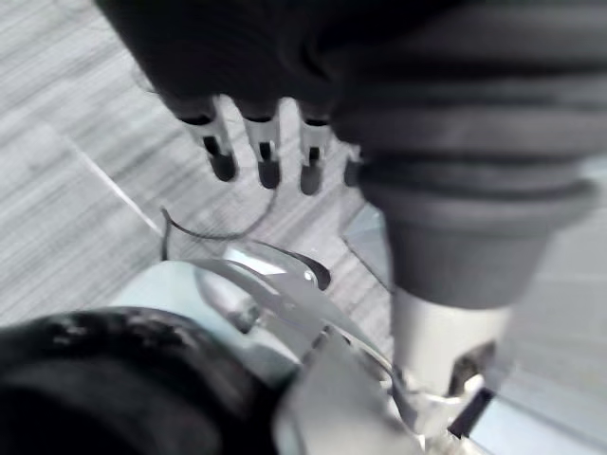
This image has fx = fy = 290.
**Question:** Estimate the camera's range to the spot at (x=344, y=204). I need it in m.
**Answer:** 0.641m.

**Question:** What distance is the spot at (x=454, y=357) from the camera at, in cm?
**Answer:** 8.0cm.

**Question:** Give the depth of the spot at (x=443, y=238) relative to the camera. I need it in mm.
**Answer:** 56mm.

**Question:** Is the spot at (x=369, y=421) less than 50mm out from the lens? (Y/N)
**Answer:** N.

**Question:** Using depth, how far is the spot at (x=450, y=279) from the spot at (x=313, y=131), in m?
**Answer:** 0.104m.

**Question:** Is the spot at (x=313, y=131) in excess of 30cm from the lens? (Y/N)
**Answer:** N.

